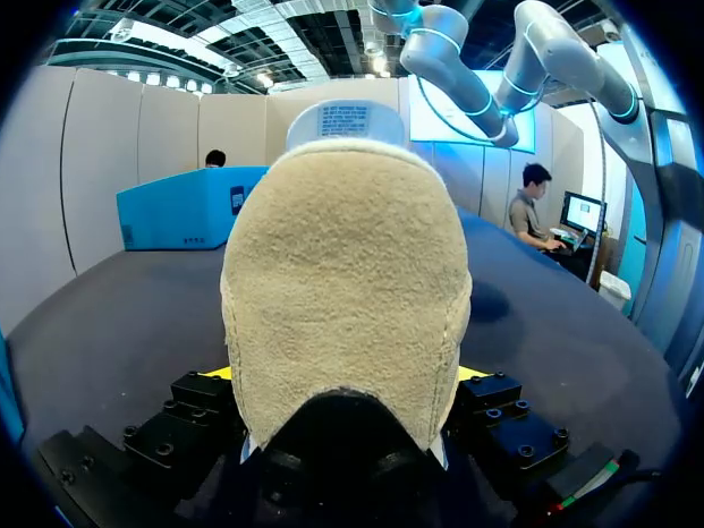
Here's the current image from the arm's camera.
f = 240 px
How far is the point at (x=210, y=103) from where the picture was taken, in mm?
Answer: 1738 mm.
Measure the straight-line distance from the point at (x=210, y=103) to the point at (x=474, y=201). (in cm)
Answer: 279 cm.
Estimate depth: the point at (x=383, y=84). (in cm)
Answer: 184 cm.
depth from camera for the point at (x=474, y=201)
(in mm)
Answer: 1939 mm.
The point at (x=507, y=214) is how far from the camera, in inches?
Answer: 71 in.
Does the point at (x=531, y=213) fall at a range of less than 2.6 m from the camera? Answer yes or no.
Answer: Yes.
